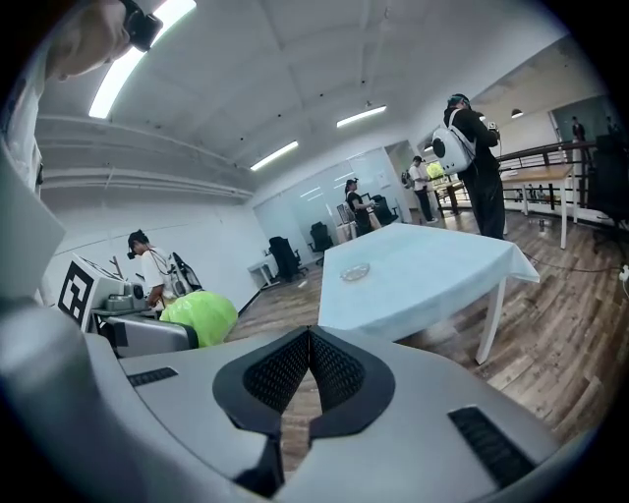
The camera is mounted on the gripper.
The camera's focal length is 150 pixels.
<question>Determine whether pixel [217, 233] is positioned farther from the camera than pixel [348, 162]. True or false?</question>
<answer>false</answer>
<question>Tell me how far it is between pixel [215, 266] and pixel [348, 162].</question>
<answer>13.9 feet</answer>
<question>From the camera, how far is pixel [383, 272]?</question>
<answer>2.0 feet</answer>
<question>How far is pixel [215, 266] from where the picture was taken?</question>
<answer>8.8 feet</answer>
